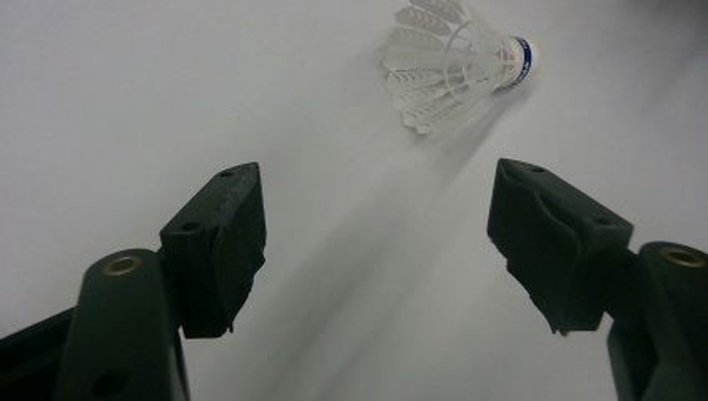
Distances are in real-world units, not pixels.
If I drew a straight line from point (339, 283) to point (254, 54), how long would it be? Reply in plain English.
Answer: Estimated: 0.131 m.
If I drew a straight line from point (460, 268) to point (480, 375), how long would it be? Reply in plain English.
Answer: Estimated: 0.047 m.
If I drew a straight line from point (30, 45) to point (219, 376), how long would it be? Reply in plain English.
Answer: Estimated: 0.188 m.
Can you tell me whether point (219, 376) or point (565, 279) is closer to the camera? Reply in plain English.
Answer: Going with point (565, 279).
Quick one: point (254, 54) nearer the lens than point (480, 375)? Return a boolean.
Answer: False
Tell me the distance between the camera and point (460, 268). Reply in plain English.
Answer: It's 0.172 m away.
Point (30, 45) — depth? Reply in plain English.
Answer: Around 0.182 m.
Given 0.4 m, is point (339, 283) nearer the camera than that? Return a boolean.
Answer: True
